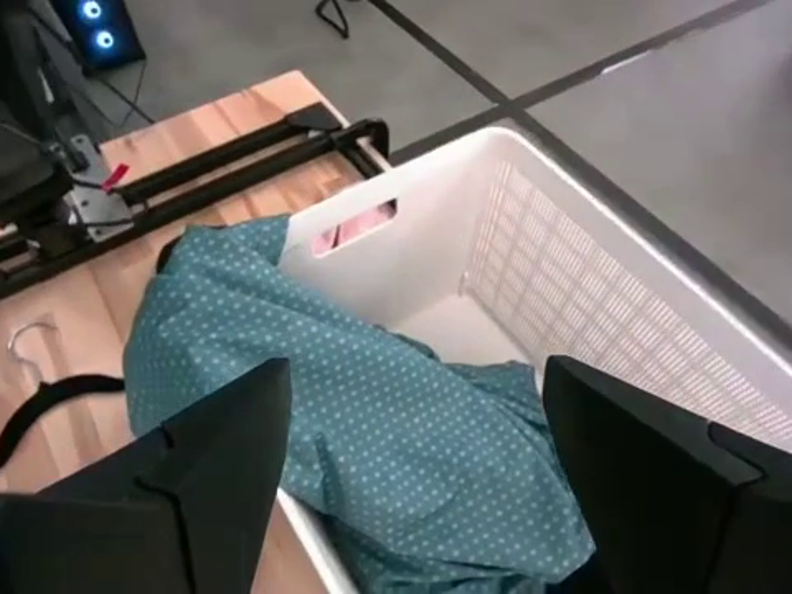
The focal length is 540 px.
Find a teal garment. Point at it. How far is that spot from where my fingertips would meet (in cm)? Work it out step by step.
Where the fingertips would meet: pixel (432, 383), depth ≈ 10.9 cm
Teal garment: pixel (424, 469), depth ≈ 31.1 cm
Ahead = object depth - fingertip depth = 31.1 - 10.9 = 20.2 cm
Right of the fingertips ≈ 1.5 cm
Down from the fingertips ≈ 8.5 cm
Straight-line distance = √(ahead² + right² + down²) = √(20.2² + 1.5² + 8.5²) = 22.0 cm
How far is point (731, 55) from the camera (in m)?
2.244
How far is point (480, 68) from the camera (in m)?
2.124
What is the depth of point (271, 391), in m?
0.088
